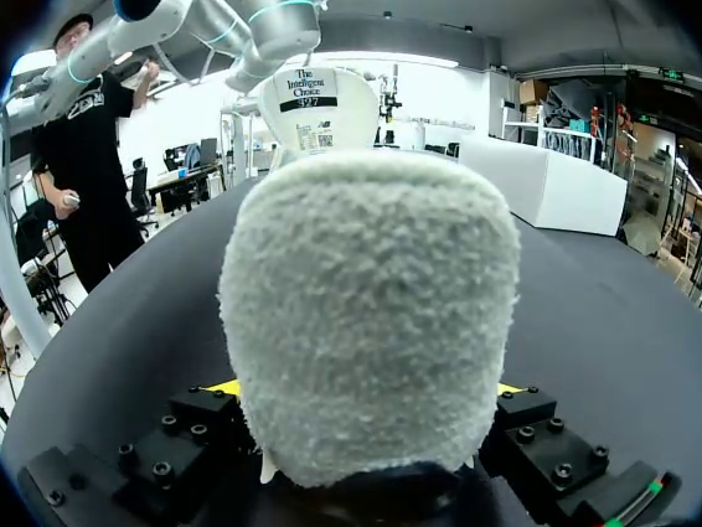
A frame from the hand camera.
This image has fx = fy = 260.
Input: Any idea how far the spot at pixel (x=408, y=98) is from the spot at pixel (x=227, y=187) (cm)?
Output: Just about 328.8 cm.
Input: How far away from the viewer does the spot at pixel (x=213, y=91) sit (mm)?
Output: It's about 3424 mm away.
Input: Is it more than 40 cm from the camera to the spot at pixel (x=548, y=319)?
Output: nope
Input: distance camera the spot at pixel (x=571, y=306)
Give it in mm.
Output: The camera is 178 mm from the spot at pixel (x=571, y=306).
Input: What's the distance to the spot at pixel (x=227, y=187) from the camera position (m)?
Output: Close to 1.882 m.
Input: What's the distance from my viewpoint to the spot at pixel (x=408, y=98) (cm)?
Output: 357.2 cm.
